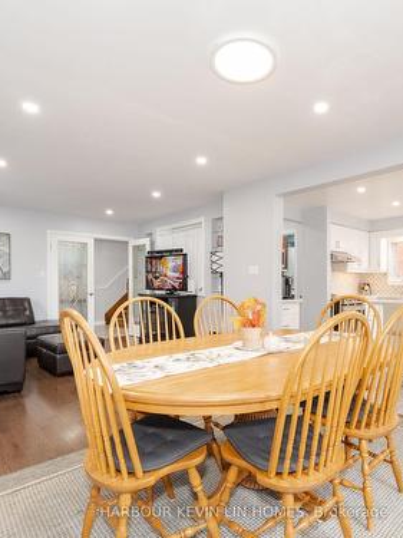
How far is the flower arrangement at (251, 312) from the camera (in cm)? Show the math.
Endpoints: (252, 297), (252, 328)
Real size ≈ 18.9 cm
Size in pixels = 328 - 297 = 31 px
Focal length ≈ 340 px
Depth = focal length * real size / size in pixels = 340 * 18.9 / 31 = 207.3 cm
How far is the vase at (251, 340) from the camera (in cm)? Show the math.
Endpoints: (251, 327), (251, 350)
Real size ≈ 13.7 cm
Size in pixels = 350 - 327 = 23 px
Depth = focal length * real size / size in pixels = 340 * 13.7 / 23 = 202.5 cm
